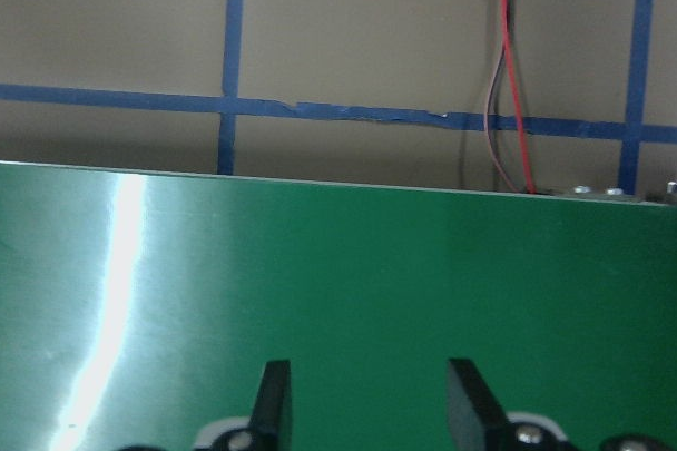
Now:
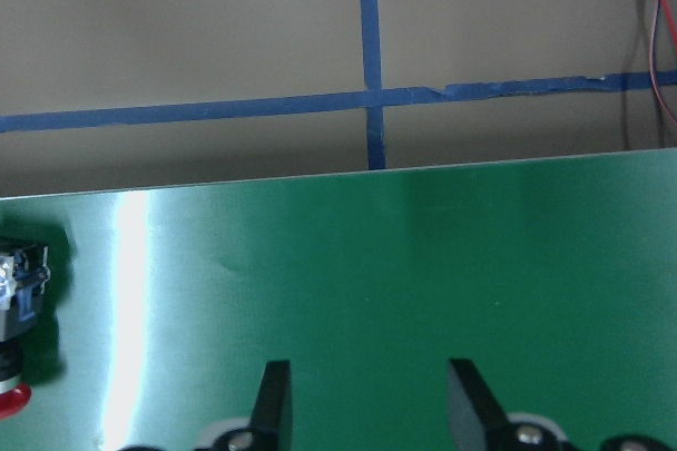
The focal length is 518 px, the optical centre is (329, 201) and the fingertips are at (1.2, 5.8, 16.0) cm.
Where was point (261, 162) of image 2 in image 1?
[117, 151]
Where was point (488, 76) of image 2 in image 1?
[338, 99]
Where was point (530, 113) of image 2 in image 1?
[373, 139]
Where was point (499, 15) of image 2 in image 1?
[355, 42]
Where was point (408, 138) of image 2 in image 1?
[256, 147]
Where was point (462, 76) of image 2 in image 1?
[314, 95]
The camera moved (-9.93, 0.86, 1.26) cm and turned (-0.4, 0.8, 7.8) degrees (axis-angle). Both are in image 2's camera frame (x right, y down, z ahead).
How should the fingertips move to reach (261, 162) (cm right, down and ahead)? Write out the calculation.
Same point in image 1: (117, 151)
Lens distortion: small
Corrected for the turn = (117, 151) rotated by (0.4, -0.8, -7.8) degrees = (103, 177)
Parallax in x = 103 - 261 = -158 px
Pixels from centre = 103 - 329 = -226 px
Depth = (focal length * move right - pixels from centre * move ahead) / parallax = (518 * (-9.93) - (-226) * 1.26) / (-158) = (-5143.74 - (-284.76)) / (-158) = -4858.98 / (-158) = 30.8 cm
Right of the camera = (x - centre x) * depth / focal length = (261 - 329) * 30.8 / 518 = -4.0 cm
Down from the camera = (y - centre y) * depth / focal length = (162 - 201) * 30.8 / 518 = -2.3 cm
From the fingertips = (right, down, depth) - fingertips = (-4.0, -2.3, 30.8) - (1.2, 5.8, 16.0) = (-5.2, -8.1, 14.8) cm
Is that point where the fingertips would close? no
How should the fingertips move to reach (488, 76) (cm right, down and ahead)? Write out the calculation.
Same point in image 1: (338, 99)
Lens distortion: small
Corrected for the turn = (338, 99) rotated by (0.4, -0.8, -7.8) degrees = (317, 95)
Parallax in x = 317 - 488 = -171 px
Pixels from centre = 317 - 329 = -12 px
Depth = (focal length * move right - pixels from centre * move ahead) / parallax = (518 * (-9.93) - (-12) * 1.26) / (-171) = (-5143.74 - (-15.12)) / (-171) = -5128.62 / (-171) = 30.0 cm
Right of the camera = (x - centre x) * depth / focal length = (488 - 329) * 30.0 / 518 = 9.2 cm
Down from the camera = (y - centre y) * depth / focal length = (76 - 201) * 30.0 / 518 = -7.2 cm
From the fingertips = (right, down, depth) - fingertips = (9.2, -7.2, 30.0) - (1.2, 5.8, 16.0) = (8.0, -13.0, 14.0) cm
Is that point where the fingertips would close? no
